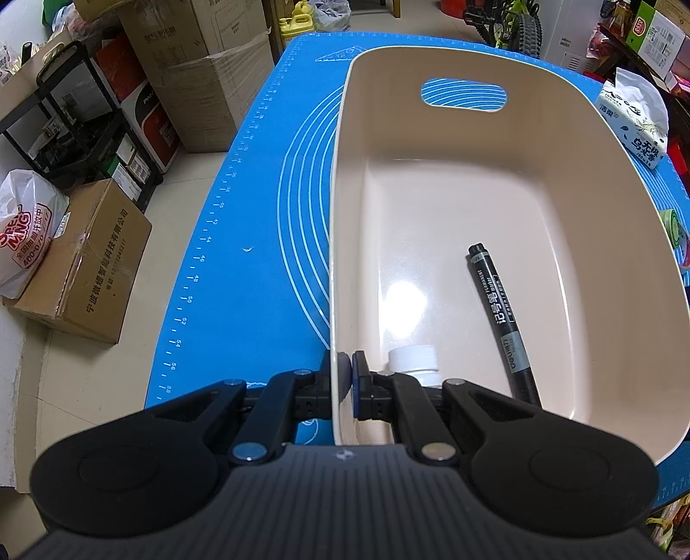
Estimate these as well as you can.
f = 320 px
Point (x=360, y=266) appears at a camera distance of 9.7in.
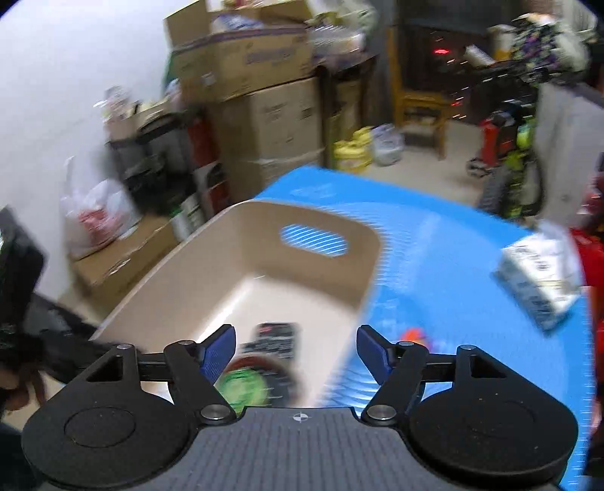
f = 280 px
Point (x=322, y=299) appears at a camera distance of 14.8in.
